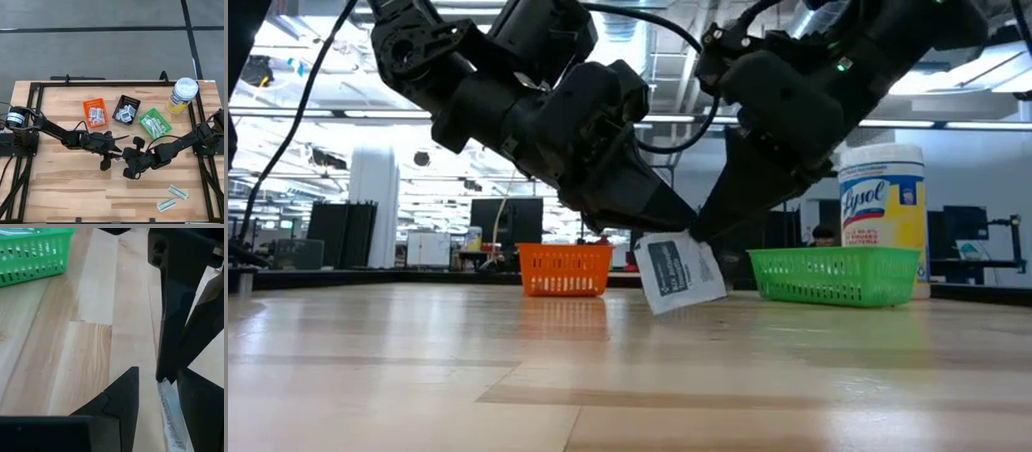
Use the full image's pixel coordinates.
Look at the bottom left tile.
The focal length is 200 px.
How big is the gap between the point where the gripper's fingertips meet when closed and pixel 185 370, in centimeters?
1.5

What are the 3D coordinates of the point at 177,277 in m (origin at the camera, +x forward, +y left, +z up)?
(0.090, -0.030, 0.029)

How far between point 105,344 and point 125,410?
0.140m

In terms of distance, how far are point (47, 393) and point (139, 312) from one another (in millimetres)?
131

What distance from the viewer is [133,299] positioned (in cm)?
24.9

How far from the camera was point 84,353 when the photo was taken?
0.194 meters

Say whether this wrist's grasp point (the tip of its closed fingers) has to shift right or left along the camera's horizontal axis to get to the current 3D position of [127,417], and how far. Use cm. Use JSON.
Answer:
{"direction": "left", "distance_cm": 2.0}

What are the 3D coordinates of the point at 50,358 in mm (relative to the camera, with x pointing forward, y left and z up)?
(189, 53, -16)

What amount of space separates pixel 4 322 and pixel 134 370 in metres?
0.163

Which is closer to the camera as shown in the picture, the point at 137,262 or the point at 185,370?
the point at 185,370

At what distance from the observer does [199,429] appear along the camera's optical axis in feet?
0.239

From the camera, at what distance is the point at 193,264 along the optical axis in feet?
0.280

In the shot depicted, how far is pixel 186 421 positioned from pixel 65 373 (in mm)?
118

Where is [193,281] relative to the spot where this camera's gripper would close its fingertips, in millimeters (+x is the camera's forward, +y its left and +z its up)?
(-18, -12, 47)

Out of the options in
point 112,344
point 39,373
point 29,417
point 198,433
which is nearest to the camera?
point 29,417

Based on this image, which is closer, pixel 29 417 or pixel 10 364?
pixel 29 417

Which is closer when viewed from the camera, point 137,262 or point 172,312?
point 172,312

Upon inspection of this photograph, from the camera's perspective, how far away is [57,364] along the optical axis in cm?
18.5

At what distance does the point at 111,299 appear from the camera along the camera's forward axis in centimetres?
24.7

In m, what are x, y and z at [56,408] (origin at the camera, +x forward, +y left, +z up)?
(0.160, 0.042, -0.052)

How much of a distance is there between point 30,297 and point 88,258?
0.109m

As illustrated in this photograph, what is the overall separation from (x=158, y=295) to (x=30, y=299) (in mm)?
152

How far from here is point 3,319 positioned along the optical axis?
0.215 m

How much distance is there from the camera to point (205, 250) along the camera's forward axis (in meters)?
0.083

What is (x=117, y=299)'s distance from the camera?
24.7 cm

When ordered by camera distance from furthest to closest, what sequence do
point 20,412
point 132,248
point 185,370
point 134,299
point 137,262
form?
point 132,248
point 137,262
point 134,299
point 20,412
point 185,370

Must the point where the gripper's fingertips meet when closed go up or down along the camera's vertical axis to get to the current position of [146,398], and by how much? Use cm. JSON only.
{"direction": "down", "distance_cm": 3.0}
